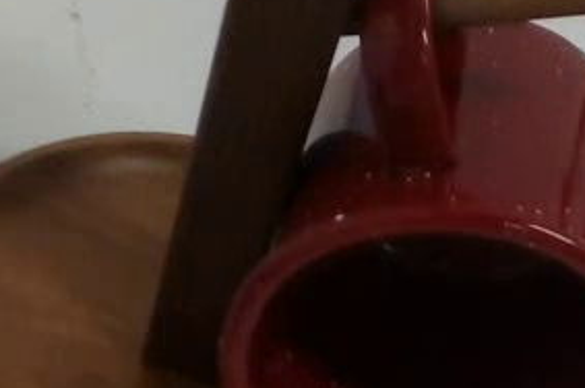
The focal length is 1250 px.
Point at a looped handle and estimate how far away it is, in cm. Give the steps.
Location: (399, 54)
Edges: (362, 52), (436, 52)
Size in the image = 436 - 362 = 74 px
Physical size ≈ 1.5 cm
Distance = focal length · physical size / size in the image = 1250 · 1.5 / 74 = 25.3 cm
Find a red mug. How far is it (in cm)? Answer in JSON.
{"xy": [449, 310], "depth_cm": 34.8}
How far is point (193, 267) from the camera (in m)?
0.294
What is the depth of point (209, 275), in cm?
29.6
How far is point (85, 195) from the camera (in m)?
0.350
